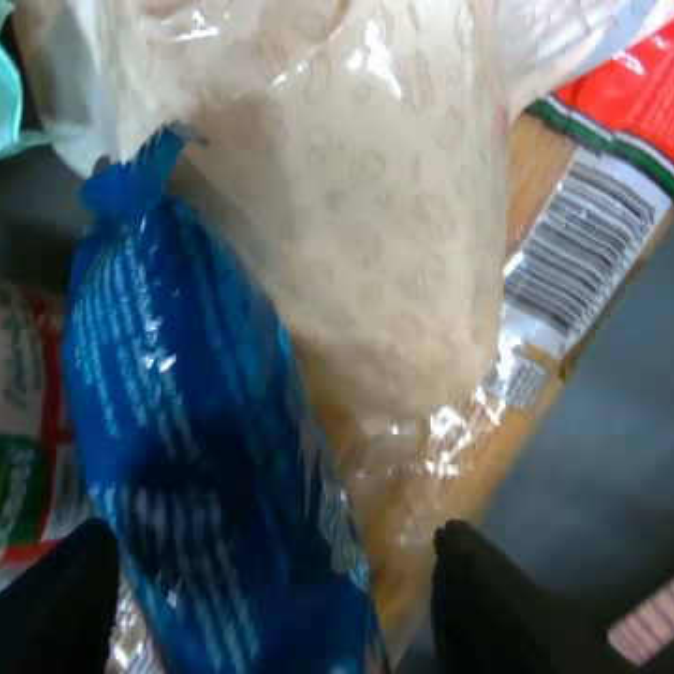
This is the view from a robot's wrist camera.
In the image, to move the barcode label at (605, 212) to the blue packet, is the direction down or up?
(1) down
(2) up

(1) down

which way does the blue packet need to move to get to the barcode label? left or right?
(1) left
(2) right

(2) right

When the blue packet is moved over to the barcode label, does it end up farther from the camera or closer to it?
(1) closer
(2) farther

(2) farther

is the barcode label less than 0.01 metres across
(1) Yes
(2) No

(2) No

